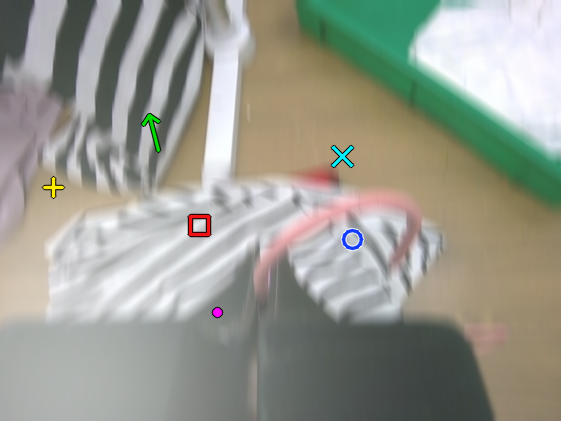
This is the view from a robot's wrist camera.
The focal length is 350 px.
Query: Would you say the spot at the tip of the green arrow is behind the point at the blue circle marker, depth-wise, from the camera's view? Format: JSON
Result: {"answer": true}
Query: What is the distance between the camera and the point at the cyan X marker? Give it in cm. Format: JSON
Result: {"answer_cm": 36.0}
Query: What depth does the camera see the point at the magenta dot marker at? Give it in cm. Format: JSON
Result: {"answer_cm": 8.1}
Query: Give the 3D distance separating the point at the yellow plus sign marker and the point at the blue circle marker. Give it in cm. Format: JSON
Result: {"answer_cm": 34.4}
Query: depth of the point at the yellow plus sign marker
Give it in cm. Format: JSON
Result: {"answer_cm": 39.2}
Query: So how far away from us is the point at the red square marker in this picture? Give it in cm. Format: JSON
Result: {"answer_cm": 27.5}
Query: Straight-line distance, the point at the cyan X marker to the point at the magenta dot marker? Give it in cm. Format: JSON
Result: {"answer_cm": 30.1}
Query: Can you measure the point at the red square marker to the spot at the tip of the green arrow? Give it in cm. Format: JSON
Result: {"answer_cm": 12.6}
